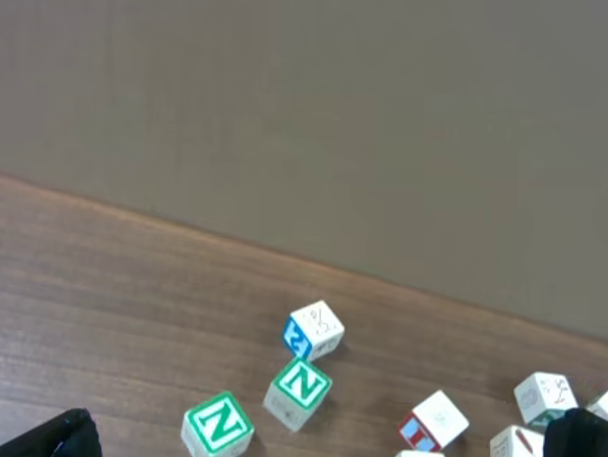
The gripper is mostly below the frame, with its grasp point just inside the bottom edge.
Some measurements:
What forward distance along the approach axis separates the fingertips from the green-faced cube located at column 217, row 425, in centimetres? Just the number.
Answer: 13
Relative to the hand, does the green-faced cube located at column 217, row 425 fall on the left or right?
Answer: left
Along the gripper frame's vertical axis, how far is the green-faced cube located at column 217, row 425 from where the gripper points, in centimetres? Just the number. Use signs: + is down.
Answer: 13
